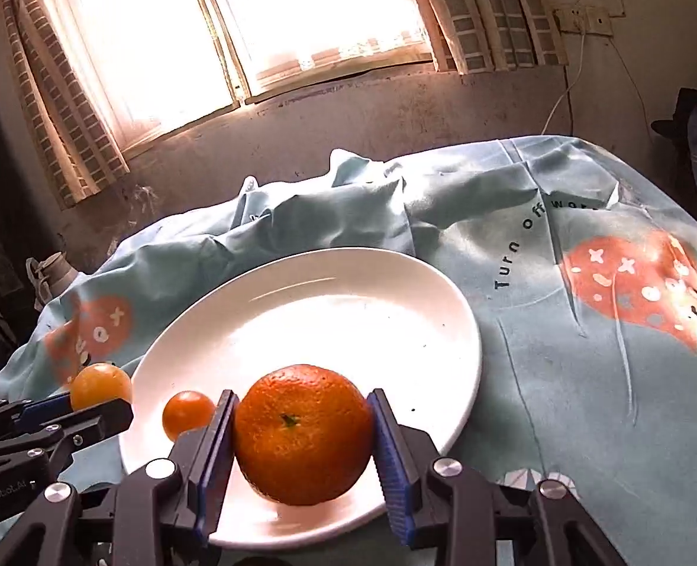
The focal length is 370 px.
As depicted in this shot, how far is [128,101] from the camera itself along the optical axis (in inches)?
37.36

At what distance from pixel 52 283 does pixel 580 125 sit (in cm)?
157.5

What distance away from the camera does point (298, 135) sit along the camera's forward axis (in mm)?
974

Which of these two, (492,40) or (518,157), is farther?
(492,40)

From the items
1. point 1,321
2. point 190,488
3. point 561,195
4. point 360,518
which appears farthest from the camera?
point 1,321

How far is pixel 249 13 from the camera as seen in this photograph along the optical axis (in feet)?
2.505

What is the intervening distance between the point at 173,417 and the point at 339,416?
0.160 metres

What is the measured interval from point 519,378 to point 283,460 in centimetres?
15.2

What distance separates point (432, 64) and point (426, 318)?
847 millimetres

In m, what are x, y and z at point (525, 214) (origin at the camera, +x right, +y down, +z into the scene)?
(0.162, -0.063, 0.299)

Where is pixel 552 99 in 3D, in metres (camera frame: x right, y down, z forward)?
(0.588, -0.519, 0.813)

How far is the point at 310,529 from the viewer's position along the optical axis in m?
0.134

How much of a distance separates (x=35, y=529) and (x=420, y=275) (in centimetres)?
26.5

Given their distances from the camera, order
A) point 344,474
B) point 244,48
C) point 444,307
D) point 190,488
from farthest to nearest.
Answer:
point 244,48 > point 444,307 > point 344,474 > point 190,488

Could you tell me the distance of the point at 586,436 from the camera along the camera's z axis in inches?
5.67

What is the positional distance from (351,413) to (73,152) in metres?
1.254

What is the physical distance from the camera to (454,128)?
0.923 metres

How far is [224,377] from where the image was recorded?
0.872 feet

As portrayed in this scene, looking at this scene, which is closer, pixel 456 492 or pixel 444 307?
pixel 456 492

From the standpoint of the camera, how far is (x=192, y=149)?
3.302ft

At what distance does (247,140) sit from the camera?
98.8 cm

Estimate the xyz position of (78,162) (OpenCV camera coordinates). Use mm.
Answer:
(-844, -410, 881)

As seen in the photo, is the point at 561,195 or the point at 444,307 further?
the point at 561,195
